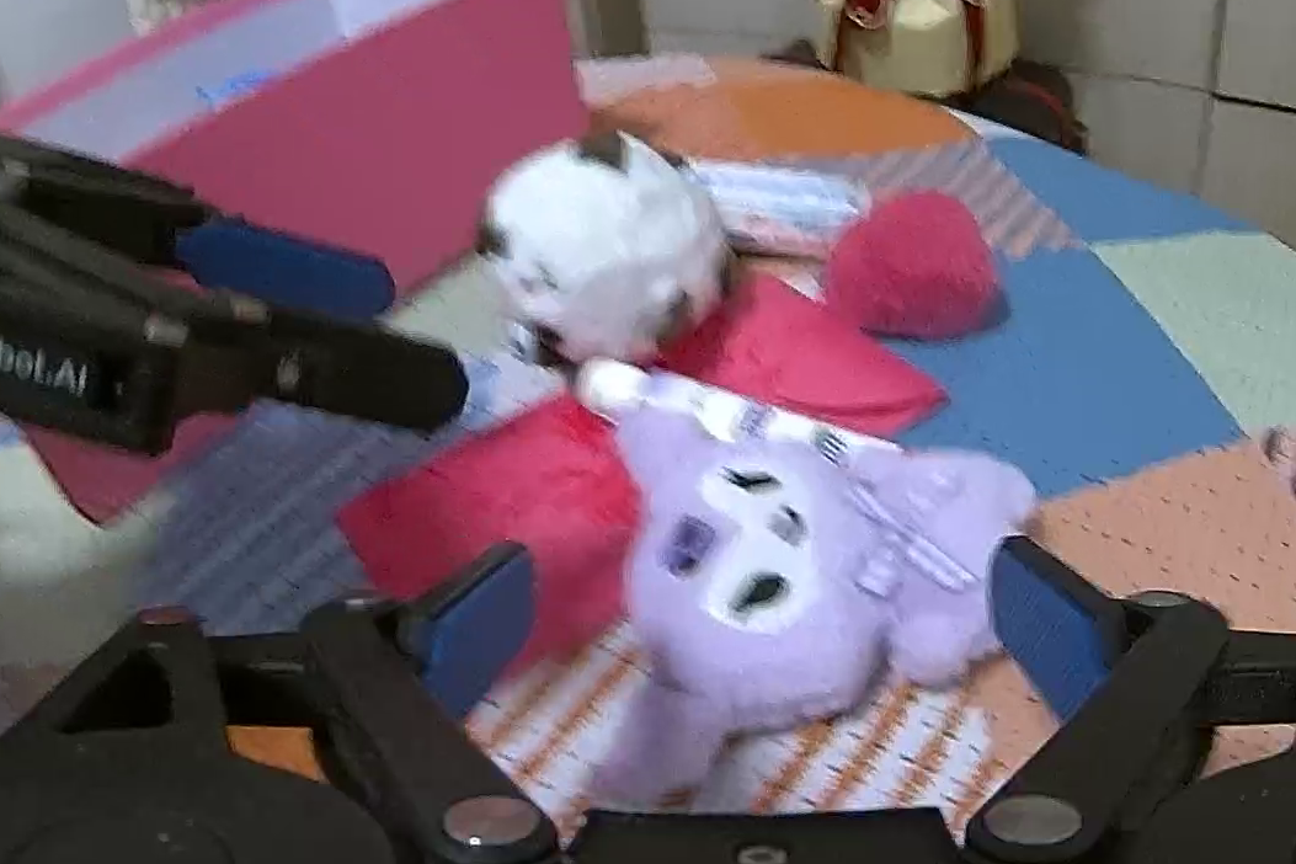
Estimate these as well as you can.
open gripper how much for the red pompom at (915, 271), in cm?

~5.8 centimetres

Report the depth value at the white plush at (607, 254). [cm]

~27.1 centimetres

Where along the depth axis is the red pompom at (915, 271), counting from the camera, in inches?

~11.9 inches

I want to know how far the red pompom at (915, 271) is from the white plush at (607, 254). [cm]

~10.2 centimetres

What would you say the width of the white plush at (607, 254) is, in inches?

~2.9 inches

